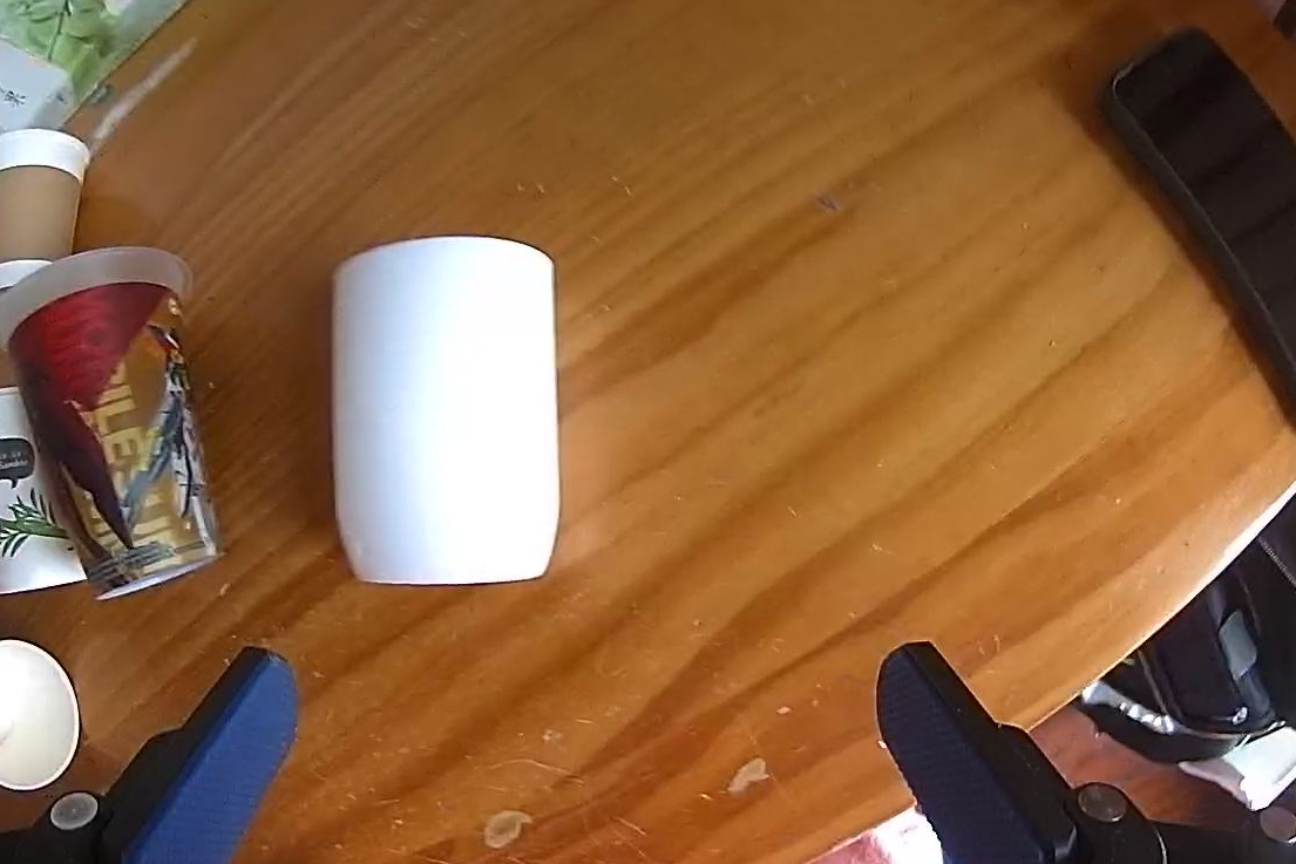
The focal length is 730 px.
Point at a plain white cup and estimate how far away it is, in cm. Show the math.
Location: (446, 387)
Edges: (441, 238), (449, 583)
Size in pixels = √((449 − 441)² + (583 − 238)²) = 345 px
Real size ≈ 8.5 cm
Distance from the camera = focal length × real size ÷ size in pixels = 730 × 8.5 ÷ 345 = 18.0 cm
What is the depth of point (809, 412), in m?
0.203
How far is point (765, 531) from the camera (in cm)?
20.4
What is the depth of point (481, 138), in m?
0.240
